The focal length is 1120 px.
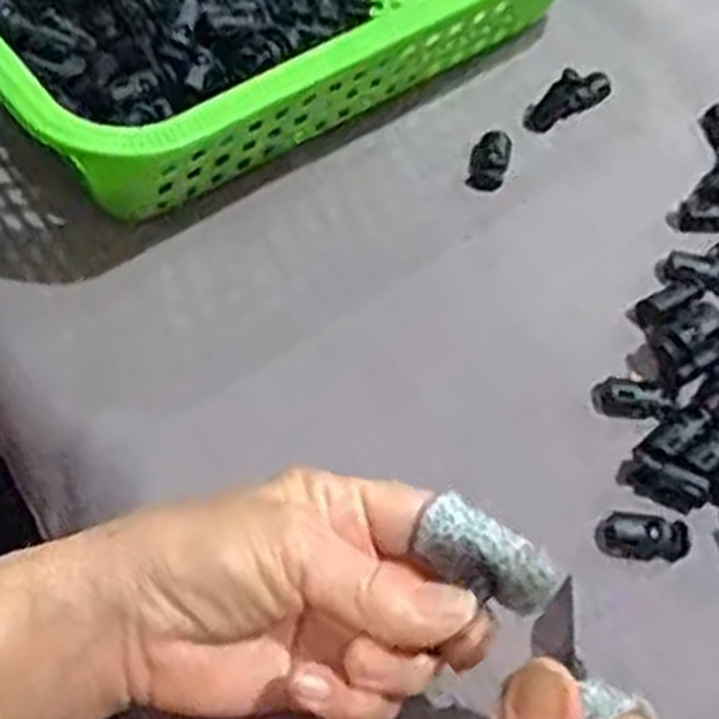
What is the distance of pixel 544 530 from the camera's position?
0.402 m

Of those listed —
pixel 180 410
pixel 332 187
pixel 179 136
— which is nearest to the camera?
pixel 179 136

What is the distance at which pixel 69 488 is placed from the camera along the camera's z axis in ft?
1.299

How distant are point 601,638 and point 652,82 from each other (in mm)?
265

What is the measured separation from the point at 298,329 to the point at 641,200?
16.4 cm

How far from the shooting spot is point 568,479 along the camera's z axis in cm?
41.4

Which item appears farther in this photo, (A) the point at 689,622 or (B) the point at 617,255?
(B) the point at 617,255

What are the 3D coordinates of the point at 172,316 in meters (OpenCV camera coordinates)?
(-0.071, -0.016, 0.416)

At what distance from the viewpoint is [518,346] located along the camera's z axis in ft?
1.444

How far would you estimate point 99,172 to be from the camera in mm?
383

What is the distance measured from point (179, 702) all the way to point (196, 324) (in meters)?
0.145

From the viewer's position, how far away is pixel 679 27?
0.541 metres

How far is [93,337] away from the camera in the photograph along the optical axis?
407 millimetres

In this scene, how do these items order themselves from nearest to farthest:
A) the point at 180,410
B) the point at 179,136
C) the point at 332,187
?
the point at 179,136, the point at 180,410, the point at 332,187

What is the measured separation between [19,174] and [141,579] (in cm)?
20.9

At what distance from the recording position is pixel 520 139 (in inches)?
19.32

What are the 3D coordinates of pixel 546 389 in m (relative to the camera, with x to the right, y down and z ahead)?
(0.070, 0.011, 0.432)

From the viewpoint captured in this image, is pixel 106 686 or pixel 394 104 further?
pixel 394 104

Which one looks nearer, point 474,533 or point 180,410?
point 474,533

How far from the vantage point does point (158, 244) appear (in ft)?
1.435

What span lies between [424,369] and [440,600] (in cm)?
12.9

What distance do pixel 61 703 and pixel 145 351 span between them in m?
0.138

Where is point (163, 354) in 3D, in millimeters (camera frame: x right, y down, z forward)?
(-73, -2, 409)
